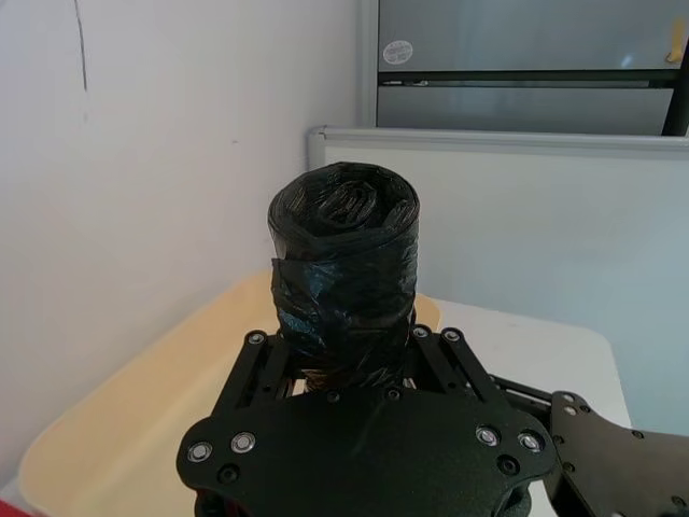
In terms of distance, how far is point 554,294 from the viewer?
762mm

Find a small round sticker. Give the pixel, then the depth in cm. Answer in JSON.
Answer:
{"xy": [397, 52], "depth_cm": 104.0}

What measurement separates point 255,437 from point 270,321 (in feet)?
1.630

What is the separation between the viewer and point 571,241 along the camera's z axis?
2.379 ft

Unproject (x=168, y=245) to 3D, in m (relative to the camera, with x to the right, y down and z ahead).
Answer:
(-0.200, -0.017, 0.483)

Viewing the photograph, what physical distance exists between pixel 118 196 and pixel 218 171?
145mm

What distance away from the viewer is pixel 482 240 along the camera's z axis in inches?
30.10

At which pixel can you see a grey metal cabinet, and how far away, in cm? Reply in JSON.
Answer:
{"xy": [518, 65], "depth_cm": 97.9}

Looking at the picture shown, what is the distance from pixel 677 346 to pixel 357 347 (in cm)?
83.7

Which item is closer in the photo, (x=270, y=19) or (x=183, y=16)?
(x=183, y=16)

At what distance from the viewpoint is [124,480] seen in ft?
1.229

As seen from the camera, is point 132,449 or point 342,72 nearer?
point 132,449

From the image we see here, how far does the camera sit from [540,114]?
1003 mm

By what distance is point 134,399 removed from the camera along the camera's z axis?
0.411m

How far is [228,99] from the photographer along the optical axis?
0.513 meters

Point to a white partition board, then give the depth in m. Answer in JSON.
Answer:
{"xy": [518, 237], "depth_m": 0.746}

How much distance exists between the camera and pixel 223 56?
484mm

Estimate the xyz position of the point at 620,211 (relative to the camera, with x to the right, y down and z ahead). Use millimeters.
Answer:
(452, -79, 685)

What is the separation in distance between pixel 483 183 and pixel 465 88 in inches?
16.44

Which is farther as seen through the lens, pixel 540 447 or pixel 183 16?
pixel 183 16
